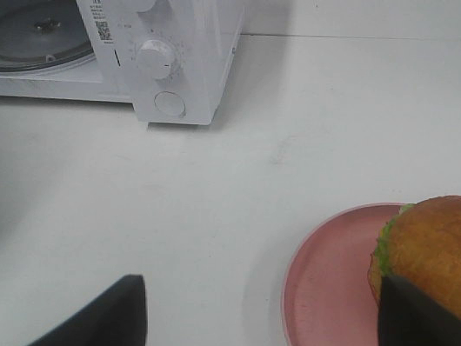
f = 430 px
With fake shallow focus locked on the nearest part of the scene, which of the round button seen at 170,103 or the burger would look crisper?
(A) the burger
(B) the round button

(A) the burger

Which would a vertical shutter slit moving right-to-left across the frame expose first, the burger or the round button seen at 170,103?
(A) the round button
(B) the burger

(B) the burger

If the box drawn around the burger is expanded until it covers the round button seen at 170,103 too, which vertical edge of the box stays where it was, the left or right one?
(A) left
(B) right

(B) right

